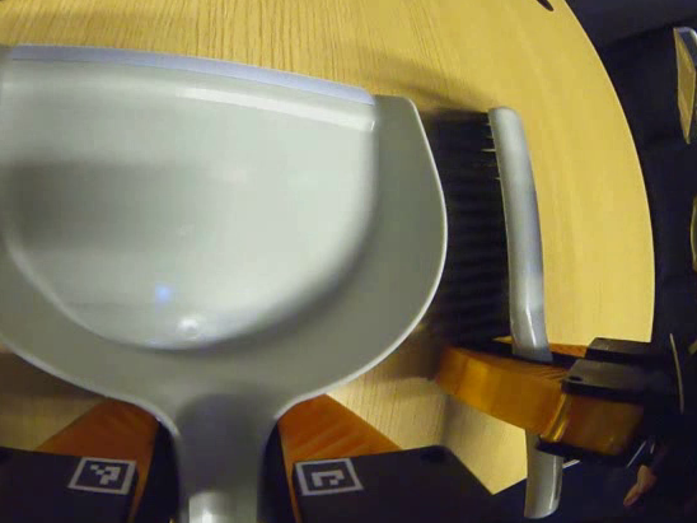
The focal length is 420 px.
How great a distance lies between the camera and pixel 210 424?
4.08 inches

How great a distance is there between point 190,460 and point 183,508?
0.017 m

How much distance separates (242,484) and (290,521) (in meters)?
0.039

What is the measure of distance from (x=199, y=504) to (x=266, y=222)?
10.7 centimetres

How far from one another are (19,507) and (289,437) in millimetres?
68

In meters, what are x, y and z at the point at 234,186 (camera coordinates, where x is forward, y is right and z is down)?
(0.135, -0.039, -0.030)

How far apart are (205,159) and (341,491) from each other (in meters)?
0.120

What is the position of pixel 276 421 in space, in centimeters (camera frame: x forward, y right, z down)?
(10.7, -1.7, 5.2)

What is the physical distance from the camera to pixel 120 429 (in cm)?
8.8

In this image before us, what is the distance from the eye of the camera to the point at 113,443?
0.081 m

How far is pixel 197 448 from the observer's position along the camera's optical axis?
9.8 cm

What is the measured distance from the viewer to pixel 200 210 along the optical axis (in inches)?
5.09

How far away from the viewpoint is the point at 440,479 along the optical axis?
3.07 inches

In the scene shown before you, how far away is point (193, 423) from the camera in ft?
0.333

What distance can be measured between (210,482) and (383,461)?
0.162 feet

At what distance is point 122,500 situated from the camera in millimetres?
57

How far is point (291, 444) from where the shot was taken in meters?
0.095

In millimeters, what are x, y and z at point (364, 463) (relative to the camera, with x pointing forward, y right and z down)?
(83, 7, 52)
